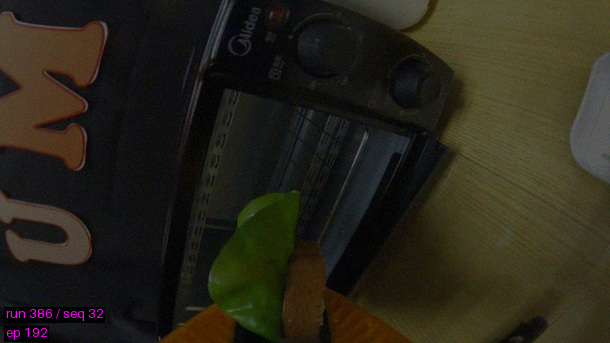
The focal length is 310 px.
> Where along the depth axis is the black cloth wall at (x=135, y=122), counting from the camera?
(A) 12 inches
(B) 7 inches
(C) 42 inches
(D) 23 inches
D
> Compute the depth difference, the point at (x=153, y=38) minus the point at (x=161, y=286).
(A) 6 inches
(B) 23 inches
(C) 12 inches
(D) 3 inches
C
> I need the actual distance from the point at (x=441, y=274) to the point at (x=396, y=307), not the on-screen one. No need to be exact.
2 inches
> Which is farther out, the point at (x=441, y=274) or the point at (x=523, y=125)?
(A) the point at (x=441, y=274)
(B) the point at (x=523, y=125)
A
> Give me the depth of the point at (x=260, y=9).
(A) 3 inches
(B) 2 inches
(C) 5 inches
C
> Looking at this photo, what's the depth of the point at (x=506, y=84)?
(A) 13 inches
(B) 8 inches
B
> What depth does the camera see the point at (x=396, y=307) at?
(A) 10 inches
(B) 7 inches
A
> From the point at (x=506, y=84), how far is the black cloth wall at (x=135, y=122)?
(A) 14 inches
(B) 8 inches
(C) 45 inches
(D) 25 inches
D
